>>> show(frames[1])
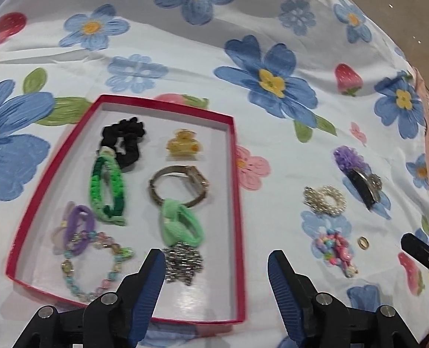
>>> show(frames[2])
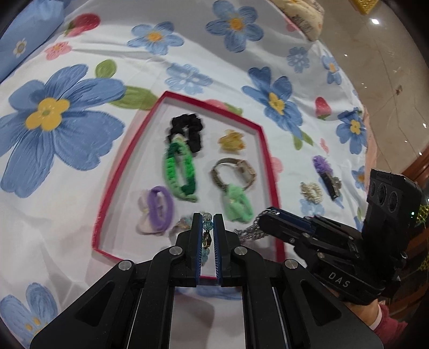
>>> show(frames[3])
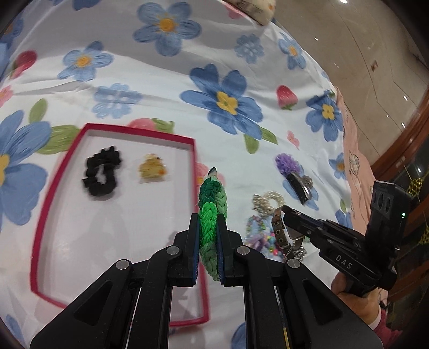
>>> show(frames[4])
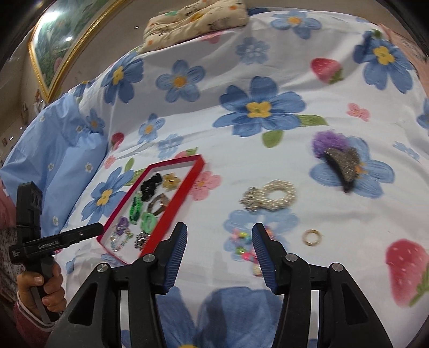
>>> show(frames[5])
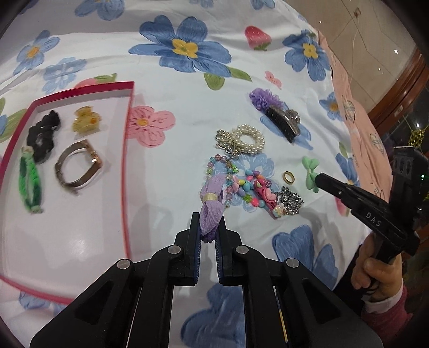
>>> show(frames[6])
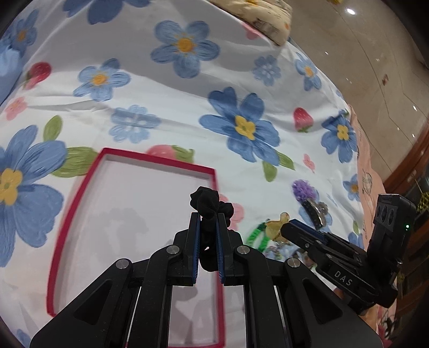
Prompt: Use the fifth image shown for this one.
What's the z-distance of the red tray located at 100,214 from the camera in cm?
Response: I'd estimate 13.9cm.

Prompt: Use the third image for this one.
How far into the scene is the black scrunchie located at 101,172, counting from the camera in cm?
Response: The camera is 20.9cm from the black scrunchie located at 101,172.

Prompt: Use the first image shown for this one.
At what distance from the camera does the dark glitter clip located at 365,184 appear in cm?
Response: Maybe 38.8cm.

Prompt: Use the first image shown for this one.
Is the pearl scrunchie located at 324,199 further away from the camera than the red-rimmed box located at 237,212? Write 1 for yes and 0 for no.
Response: 1

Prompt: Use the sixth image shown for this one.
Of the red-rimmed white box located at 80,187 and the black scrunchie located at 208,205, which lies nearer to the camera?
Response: The black scrunchie sits closer.

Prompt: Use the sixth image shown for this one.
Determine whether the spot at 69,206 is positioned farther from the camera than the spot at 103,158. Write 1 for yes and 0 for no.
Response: 0

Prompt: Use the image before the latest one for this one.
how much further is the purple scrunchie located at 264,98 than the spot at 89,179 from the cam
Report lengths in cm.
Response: It's 18.0cm farther away.

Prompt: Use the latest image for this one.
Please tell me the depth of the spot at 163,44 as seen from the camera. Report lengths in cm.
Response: Around 29.8cm.

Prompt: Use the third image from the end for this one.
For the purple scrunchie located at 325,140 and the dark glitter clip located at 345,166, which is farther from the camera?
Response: The purple scrunchie is the more distant one.

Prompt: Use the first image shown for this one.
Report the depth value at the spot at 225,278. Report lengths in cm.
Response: 20.6cm, roughly.

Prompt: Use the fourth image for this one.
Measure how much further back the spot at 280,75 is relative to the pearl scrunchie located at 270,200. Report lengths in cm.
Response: 17.4cm farther.

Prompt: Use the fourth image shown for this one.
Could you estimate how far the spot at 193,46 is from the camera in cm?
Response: I'd estimate 41.5cm.

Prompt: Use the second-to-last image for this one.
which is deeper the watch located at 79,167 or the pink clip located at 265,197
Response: Farther: the pink clip

